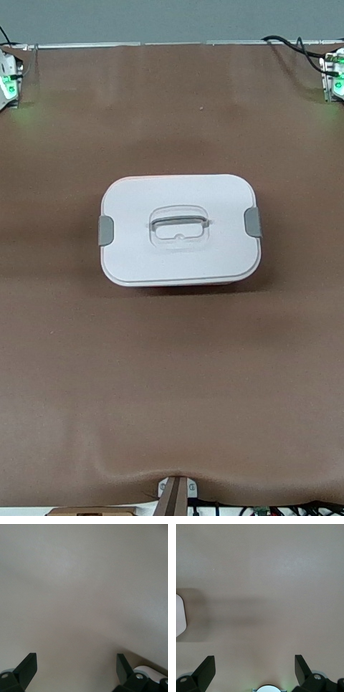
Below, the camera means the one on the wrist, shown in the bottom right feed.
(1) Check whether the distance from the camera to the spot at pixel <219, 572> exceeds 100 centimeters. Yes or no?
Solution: no
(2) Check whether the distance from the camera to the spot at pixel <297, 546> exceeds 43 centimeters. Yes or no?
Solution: yes
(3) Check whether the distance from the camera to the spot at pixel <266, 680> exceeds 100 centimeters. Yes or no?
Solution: no
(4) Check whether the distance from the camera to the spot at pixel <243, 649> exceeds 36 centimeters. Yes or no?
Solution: yes
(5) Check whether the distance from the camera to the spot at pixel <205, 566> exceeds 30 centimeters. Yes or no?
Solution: yes
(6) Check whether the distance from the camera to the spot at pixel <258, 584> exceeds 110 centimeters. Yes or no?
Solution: no
